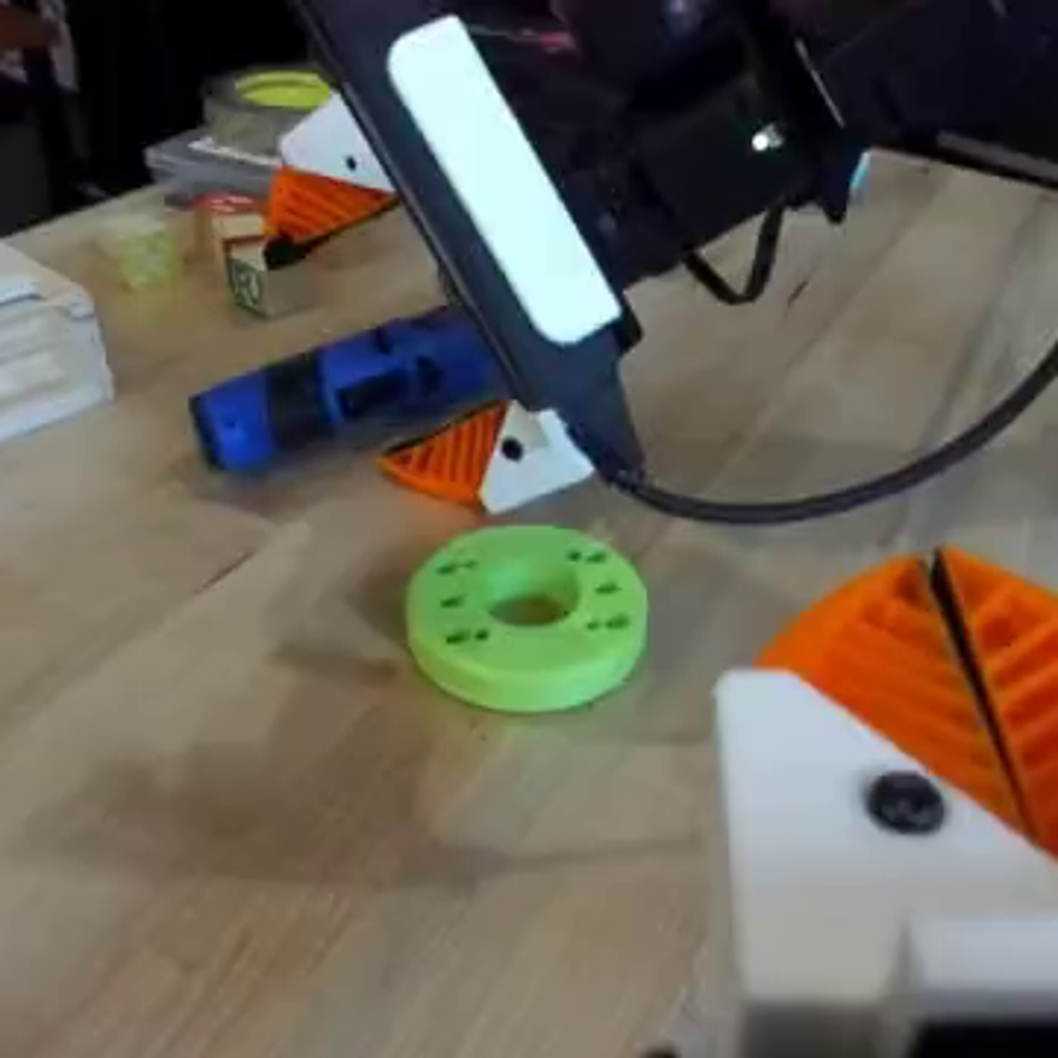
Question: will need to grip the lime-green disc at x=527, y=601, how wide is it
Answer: My estimate is 85 millimeters.

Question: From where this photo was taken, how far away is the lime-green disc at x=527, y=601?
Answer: It's about 411 millimeters away.

